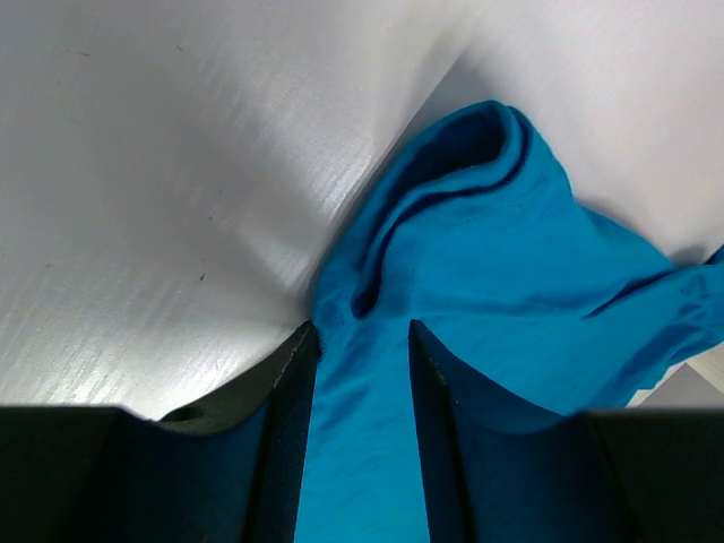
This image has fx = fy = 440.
What's the camera depth reading for the blue cloth at <488, 249>? Report lengths in inches. -> Around 6.9 in
